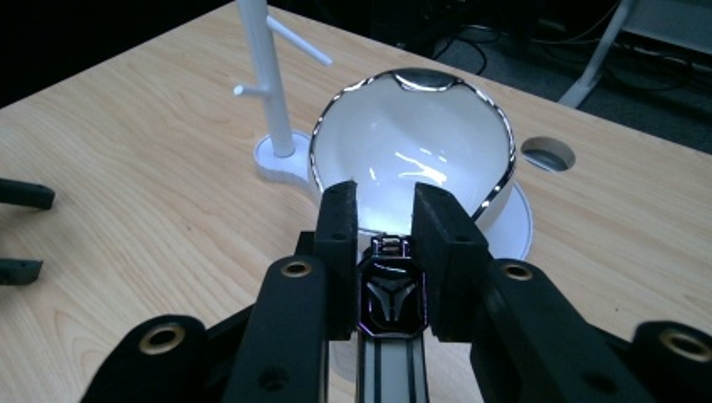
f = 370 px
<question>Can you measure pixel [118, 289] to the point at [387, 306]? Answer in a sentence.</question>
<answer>I'd say 10.7 inches.</answer>
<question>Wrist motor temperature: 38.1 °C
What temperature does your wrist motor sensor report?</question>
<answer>My wrist motor temperature is 38.1 °C.</answer>
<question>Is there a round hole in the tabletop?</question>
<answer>Yes, there is a round hole in the tabletop to the right of the bowl.</answer>
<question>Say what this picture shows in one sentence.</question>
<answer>A black gripper holds a dark, shiny octagonal item with a grey strip in front of a white bowl and a white stand on a wooden table.</answer>
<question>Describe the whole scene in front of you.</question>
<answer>A light wood table holds a white bowl with a shiny silver rim, next to a white stand with pegs. My black gripper fingers reach in from the bottom with a dark, shiny octagonal item between them, and more black finger tips show at the left edge. Beyond the table, the floor is dark, with cables and a pale table leg.</answer>
